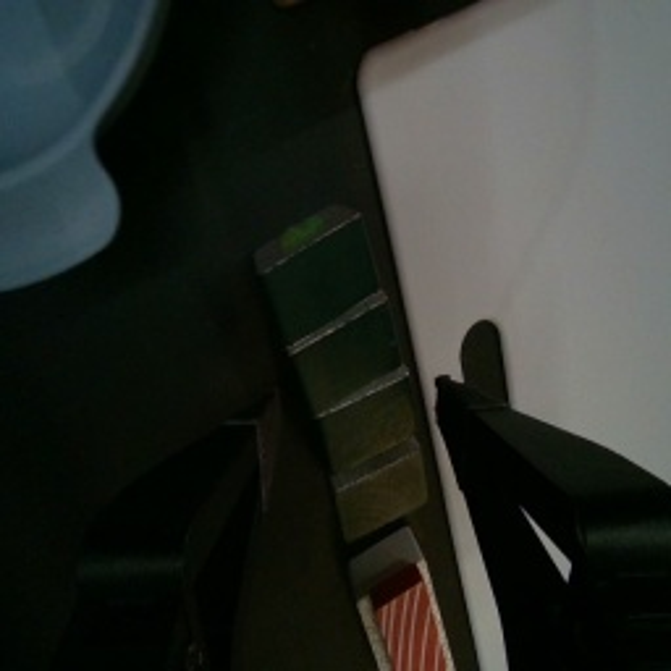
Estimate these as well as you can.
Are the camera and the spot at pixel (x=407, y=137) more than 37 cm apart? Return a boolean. False
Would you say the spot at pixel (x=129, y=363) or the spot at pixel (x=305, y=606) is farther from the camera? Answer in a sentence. I think the spot at pixel (x=305, y=606).
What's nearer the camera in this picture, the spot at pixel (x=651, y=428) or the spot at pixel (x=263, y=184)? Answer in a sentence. That would be the spot at pixel (x=263, y=184).
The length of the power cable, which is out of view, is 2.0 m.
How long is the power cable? 2.0 m
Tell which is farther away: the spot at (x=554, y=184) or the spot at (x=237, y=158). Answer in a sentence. It's the spot at (x=554, y=184).
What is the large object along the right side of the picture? It is a flat white board or panel with a rounded corner and a slot-shaped hole.
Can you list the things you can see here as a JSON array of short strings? ["pale blue rounded object", "white flat board with a slot", "row of dark green and olive blocks", "red and white striped item", "two black gripper fingers", "dark surface"]
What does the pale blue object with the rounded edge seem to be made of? It seems to be made of plastic.
